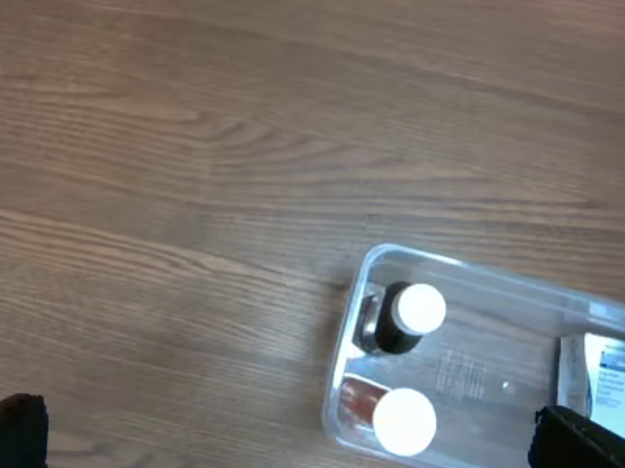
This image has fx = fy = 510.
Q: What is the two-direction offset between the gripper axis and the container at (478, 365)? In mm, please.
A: 158 millimeters to the right, 202 millimeters down.
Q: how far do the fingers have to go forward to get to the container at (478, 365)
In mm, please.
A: 261 millimeters.
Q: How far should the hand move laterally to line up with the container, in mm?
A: 158 millimeters to the right.
